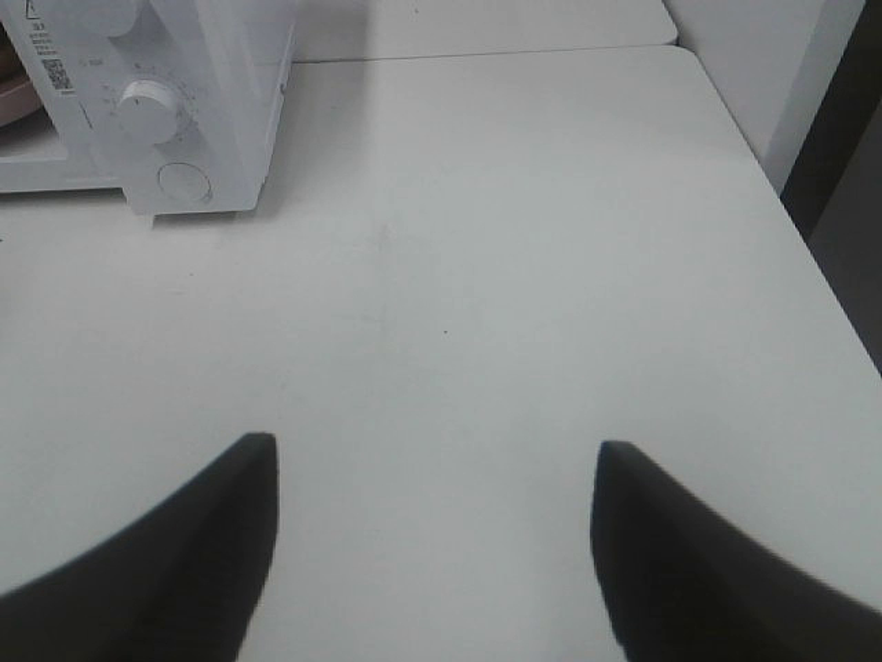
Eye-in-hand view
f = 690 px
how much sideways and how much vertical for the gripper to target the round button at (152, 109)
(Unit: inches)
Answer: left by 6.8, then up by 1.3
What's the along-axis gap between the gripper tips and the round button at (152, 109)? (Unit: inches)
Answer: 13.6
